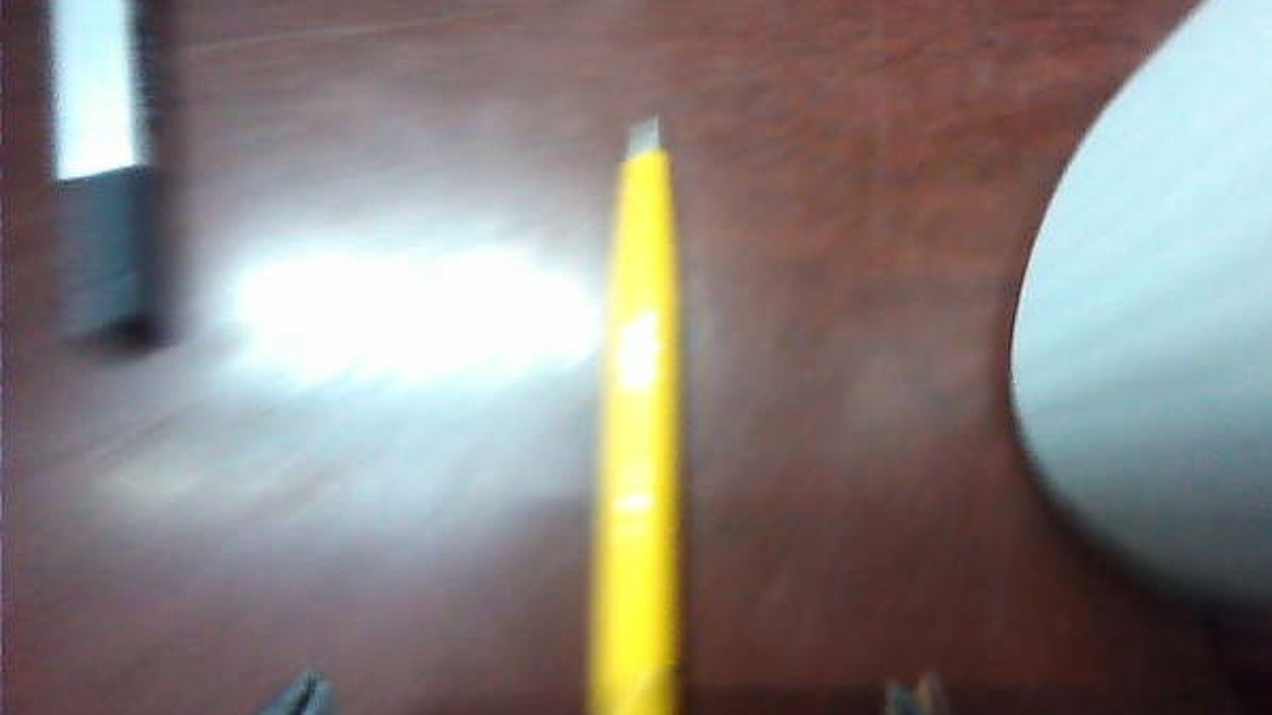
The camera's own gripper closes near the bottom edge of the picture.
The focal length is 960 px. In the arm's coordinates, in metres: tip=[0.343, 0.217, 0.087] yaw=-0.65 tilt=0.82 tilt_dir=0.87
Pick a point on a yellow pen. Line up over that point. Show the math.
Yellow pen: at (634, 484)
Going straight down, the gripper lands at: (613, 680)
Offset right in the picture ≈ 0.003 m
Offset up in the picture ≈ 0.025 m
Picture right, in the arm's axes = (cos(yaw), sin(yaw)) = (cos(-0.65), sin(-0.65)) = (0.796, -0.605)
Picture up, in the arm's axes = (-sin(yaw), cos(yaw)) = (0.605, 0.796)
Move = offset right · picture right + offset up · picture up = 0.003 · (0.796, -0.605) + 0.025 · (0.605, 0.796) = (0.018, 0.018) m
New position = tip + move = (0.343, 0.217) + (0.018, 0.018) = (0.361, 0.235) m
Distance to move = √(0.018² + 0.018²) = 0.025 m
Lined up before the move (within 0.02 m)? 0.025 ≥ 0.02, so no
